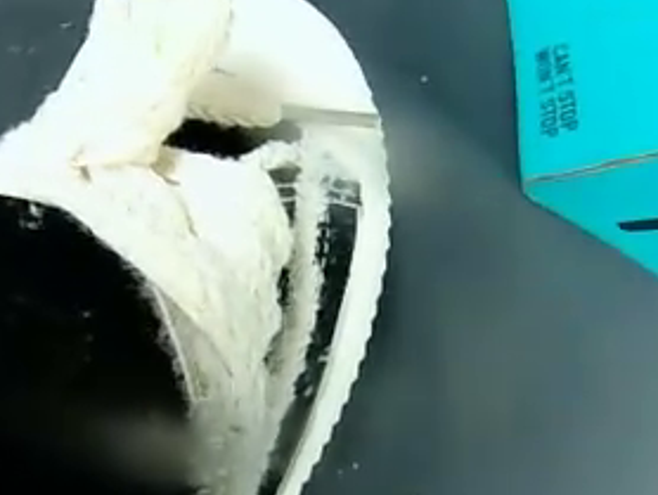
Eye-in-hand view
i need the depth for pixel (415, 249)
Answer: Roughly 20.0 centimeters.
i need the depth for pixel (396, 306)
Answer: Roughly 19.3 centimeters.
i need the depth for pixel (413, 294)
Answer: Roughly 19.7 centimeters.
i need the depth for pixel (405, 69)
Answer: Roughly 21.1 centimeters.
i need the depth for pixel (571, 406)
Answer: Roughly 23.6 centimeters.
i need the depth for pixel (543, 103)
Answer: Roughly 22.0 centimeters.
